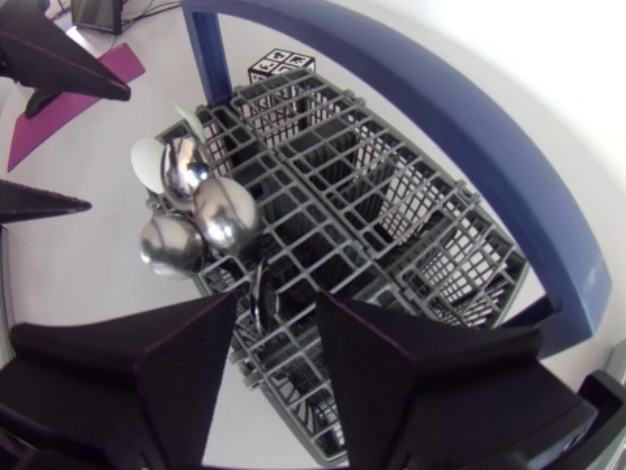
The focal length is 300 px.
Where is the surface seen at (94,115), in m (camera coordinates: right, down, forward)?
(-0.366, -0.201, 0.372)

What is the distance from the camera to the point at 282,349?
11.9cm

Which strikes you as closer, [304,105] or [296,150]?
[296,150]

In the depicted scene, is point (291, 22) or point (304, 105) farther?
point (304, 105)

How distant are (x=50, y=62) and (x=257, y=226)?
0.127m

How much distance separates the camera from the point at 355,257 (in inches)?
5.45

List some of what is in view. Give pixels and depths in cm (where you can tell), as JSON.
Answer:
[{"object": "basket", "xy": [397, 196]}, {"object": "smooth blue handle", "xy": [397, 92], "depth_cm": 5.4}]

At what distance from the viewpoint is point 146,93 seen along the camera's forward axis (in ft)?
1.275

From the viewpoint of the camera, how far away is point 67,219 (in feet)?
0.923

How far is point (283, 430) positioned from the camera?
0.655 feet

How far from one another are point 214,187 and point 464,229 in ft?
0.417

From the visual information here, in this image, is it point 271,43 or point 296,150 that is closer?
point 296,150

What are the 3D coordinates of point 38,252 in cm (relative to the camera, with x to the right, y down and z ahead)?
(-34.9, 2.9, 25.9)

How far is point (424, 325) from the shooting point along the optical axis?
0.078m

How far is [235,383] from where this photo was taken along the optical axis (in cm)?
21.6

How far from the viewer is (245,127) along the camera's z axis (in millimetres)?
175

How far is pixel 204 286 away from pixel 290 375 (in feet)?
0.182

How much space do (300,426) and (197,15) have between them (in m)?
0.203
